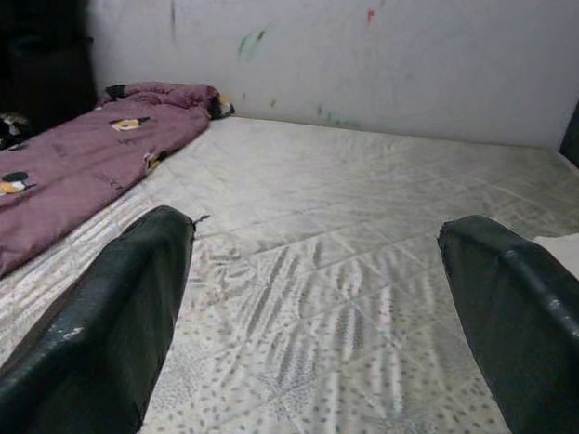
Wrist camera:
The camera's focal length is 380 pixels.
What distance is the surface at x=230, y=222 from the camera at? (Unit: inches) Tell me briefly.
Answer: The scene depth at the surface at x=230, y=222 is 33 inches.
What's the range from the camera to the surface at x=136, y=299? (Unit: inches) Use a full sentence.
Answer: Looking through the camera, the surface at x=136, y=299 is about 3 inches away.
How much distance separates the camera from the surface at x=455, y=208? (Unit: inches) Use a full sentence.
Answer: Relative to the camera, the surface at x=455, y=208 sits at a depth of 37 inches.
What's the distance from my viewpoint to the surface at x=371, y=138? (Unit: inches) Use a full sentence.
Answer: The camera is separated from the surface at x=371, y=138 by 53 inches.
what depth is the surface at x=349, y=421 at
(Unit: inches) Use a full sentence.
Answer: The z-distance from the camera to the surface at x=349, y=421 is 19 inches.
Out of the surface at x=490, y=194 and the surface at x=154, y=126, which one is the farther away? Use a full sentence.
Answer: Comparing the surface at x=490, y=194 with the surface at x=154, y=126, the object at greater depth is the surface at x=154, y=126.
